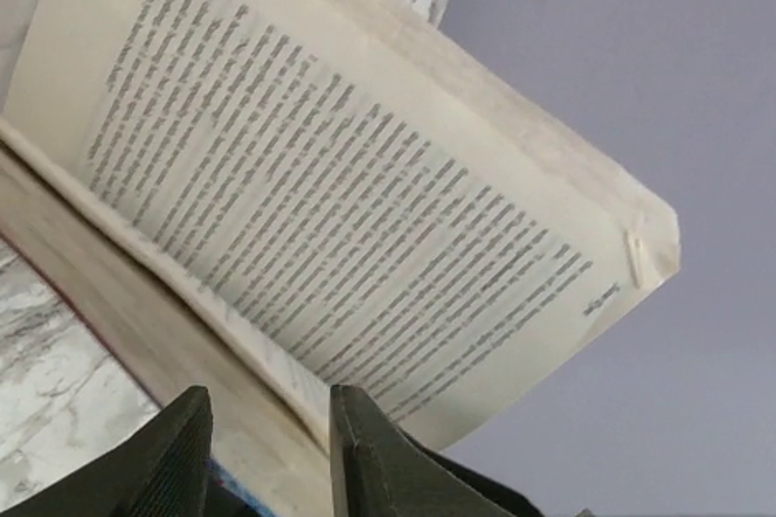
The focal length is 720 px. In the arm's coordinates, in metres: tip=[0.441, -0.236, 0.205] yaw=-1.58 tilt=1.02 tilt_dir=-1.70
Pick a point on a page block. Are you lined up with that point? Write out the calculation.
Page block: pixel (258, 400)
Where the gripper would land if lowered vertically: (126, 318)
Gap right in the image: about 0.003 m
Gap up in the image: about -0.011 m
Image right, in the arm's axes = (cos(yaw), sin(yaw)) = (cos(-1.58), sin(-1.58)) = (-0.009, -1.000)
Image up, in the arm's axes = (-sin(yaw), cos(yaw)) = (1.000, -0.009)
Move = gap right * image right + gap up * image up = 0.003 * (-0.009, -1.000) + (-0.011) * (1.000, -0.009) = (-0.011, -0.003) m
Goal = tip + move = (0.441, -0.236) + (-0.011, -0.003) = (0.430, -0.239) m
Length of the move = sqrt((-0.011)^2 + (-0.003)^2) = 0.011 m
Lined up (within 0.02 m)? 0.011 < 0.02, so yes
